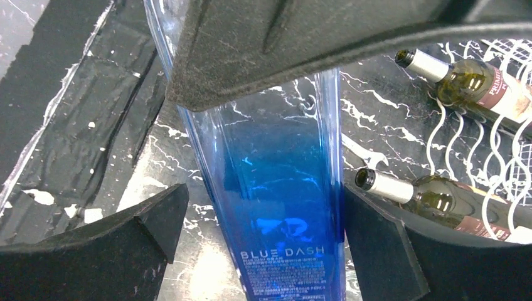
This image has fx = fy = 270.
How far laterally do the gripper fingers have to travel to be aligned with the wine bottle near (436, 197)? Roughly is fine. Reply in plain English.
22 cm to the right to line up with the wine bottle near (436, 197).

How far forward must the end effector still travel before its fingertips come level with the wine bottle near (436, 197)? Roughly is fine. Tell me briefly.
That'd be 9 cm.

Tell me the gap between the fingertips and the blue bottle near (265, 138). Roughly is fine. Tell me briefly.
The gap is 5 cm.

